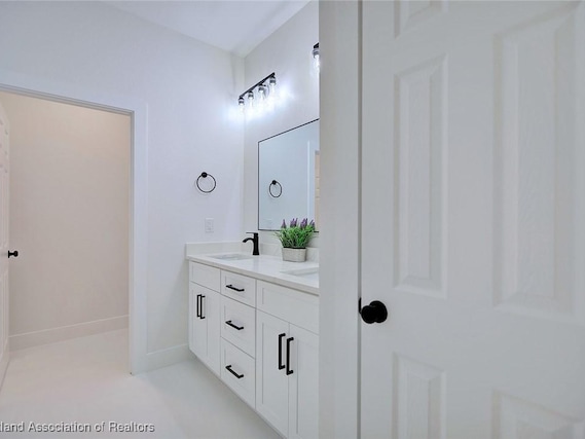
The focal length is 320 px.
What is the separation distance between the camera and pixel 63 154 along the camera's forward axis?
2.92 metres

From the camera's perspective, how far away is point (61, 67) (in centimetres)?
203

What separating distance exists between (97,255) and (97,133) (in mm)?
1192

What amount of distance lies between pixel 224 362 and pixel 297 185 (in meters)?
1.26

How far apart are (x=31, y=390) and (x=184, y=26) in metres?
2.73

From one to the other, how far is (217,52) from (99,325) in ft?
9.10

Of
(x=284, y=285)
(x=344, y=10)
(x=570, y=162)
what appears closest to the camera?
(x=570, y=162)

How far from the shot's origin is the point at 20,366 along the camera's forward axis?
2384 mm

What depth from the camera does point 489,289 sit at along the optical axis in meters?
0.67

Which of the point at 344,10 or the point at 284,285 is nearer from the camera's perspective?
the point at 344,10

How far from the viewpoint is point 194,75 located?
2578mm

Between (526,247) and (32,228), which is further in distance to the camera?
(32,228)

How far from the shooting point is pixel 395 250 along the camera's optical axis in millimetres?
838

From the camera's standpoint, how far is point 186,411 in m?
1.84

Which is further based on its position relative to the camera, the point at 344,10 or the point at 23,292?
the point at 23,292

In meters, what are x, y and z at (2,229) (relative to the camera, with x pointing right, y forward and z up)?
(-2.01, 2.22, -0.07)

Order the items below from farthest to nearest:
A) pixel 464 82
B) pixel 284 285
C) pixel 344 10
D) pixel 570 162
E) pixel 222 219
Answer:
pixel 222 219
pixel 284 285
pixel 344 10
pixel 464 82
pixel 570 162

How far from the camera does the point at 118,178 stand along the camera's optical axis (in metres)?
3.24

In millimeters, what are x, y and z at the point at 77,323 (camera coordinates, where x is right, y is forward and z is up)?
(-2014, 2991, -974)

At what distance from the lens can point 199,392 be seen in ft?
6.71

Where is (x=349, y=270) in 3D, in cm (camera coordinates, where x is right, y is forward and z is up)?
(17, 94, -15)

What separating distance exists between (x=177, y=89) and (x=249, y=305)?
5.90 feet

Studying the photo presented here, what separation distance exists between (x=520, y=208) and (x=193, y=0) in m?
2.37
